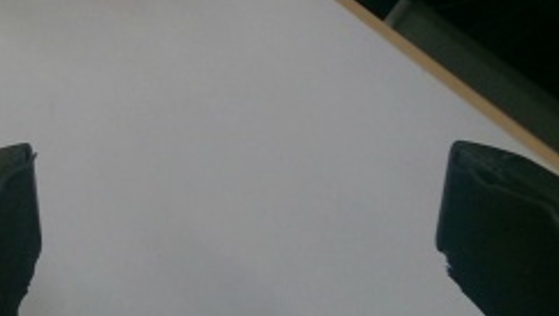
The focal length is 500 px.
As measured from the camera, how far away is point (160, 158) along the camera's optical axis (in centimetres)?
20.6

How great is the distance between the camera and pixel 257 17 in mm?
346

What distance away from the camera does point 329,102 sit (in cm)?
31.4

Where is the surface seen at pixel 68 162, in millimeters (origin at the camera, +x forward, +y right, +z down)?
(177, -79, 2)

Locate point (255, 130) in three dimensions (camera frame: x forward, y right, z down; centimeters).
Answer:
(25.5, -1.3, -1.4)

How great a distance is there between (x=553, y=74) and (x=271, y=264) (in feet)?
5.80

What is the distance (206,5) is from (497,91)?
159.6cm

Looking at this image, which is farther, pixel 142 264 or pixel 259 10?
pixel 259 10

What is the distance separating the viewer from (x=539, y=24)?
167.8cm

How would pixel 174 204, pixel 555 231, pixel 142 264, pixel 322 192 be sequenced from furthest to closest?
pixel 322 192, pixel 174 204, pixel 142 264, pixel 555 231

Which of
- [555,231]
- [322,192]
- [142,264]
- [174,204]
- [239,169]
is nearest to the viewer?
[555,231]

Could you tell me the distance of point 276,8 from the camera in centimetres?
37.2

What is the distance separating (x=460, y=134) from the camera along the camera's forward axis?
1.261 feet

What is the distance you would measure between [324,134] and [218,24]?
97mm

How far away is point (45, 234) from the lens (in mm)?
154

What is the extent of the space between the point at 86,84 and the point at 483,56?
5.556ft

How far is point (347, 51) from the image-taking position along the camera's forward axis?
1.259 feet

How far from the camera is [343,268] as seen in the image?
0.728 feet

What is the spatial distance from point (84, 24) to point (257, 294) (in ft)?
0.51

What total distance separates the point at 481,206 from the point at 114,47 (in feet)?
0.65

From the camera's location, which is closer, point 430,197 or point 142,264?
point 142,264

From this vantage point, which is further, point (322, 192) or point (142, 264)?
point (322, 192)

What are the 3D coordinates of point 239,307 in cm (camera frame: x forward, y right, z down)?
(17.9, -1.5, 5.3)
